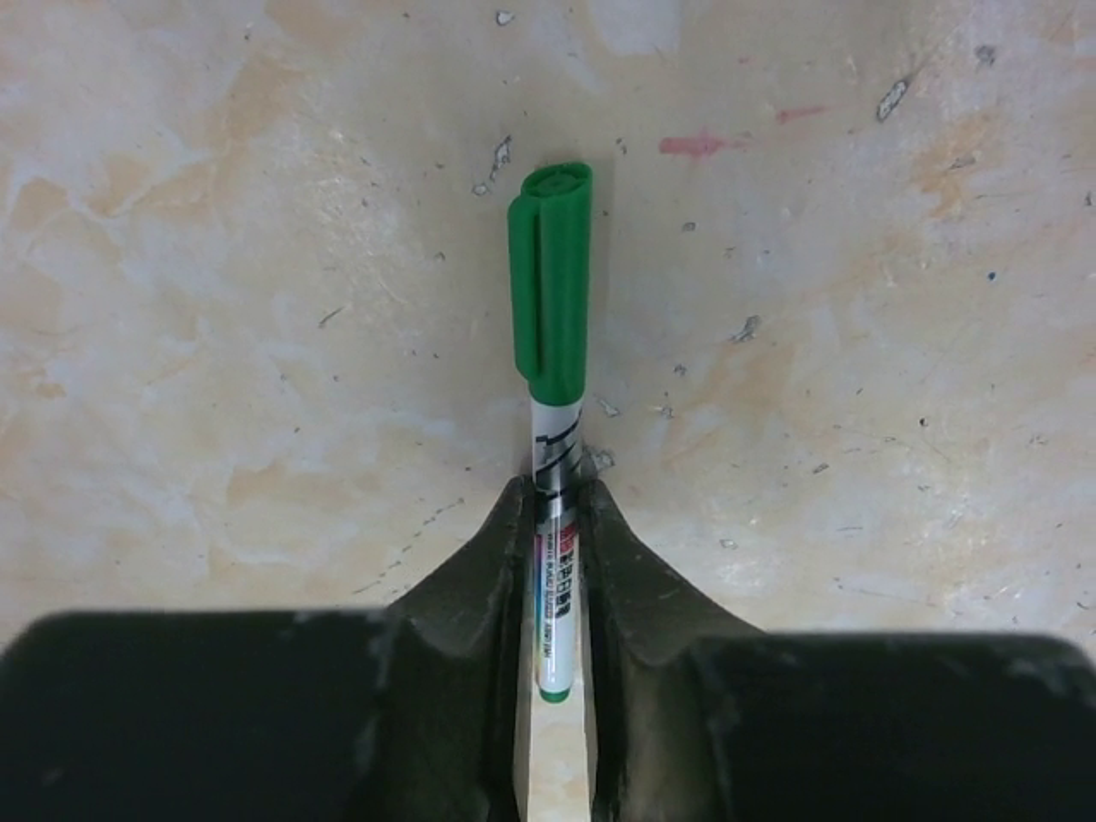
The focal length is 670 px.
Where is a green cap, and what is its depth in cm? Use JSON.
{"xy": [550, 213], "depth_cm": 10.6}
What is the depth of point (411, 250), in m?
0.122
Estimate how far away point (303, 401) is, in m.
0.144
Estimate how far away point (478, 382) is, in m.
0.137
